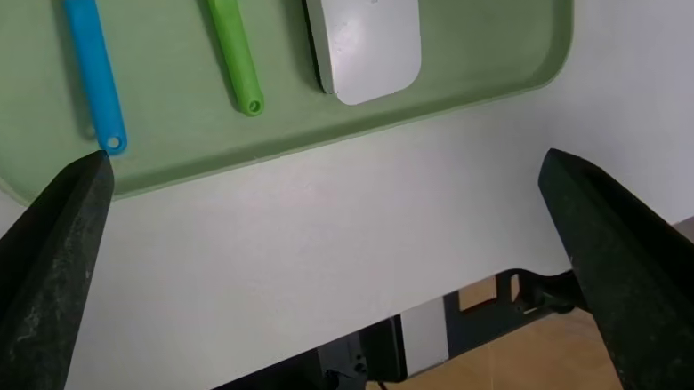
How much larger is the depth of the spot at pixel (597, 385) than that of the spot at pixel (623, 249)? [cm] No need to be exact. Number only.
211
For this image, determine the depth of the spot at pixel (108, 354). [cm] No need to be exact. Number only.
32
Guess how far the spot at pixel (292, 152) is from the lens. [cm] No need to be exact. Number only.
33
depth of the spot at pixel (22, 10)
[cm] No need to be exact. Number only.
25
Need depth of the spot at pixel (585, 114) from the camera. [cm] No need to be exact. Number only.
46
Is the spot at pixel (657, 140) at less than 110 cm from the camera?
Yes.
